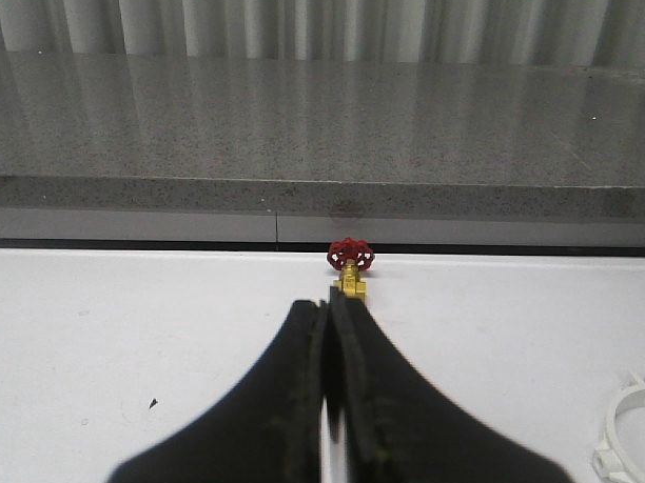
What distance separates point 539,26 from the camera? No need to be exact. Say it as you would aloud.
one thousand forty-three millimetres
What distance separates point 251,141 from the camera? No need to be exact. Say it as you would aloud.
six hundred seventy-two millimetres
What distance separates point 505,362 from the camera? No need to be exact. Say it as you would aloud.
four hundred sixty-six millimetres
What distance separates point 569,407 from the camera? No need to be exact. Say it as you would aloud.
four hundred twenty-five millimetres
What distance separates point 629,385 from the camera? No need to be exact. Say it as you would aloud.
four hundred thirty-one millimetres
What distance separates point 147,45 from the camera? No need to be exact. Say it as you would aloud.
one thousand one hundred ten millimetres
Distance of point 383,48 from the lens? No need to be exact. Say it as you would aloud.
one thousand seventy-four millimetres
